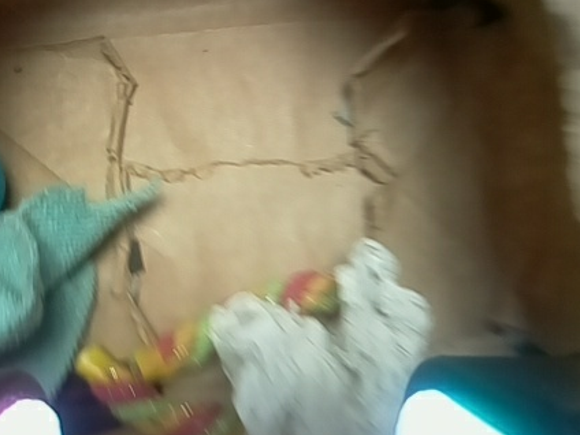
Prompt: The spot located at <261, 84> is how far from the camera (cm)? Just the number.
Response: 19.3

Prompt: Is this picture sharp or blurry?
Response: Rather blurry

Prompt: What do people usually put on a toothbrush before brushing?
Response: Toothpaste

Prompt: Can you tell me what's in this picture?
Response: A teal cloth-like item, a crumpled white item and a shiny multicoloured twisty object lie on a creased brown cardboard-like surface, with glowing lights in the bottom corners.

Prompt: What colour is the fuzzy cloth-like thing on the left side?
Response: It is a pale teal colour.

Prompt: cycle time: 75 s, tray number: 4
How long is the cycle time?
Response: The cycle time is 75 seconds.

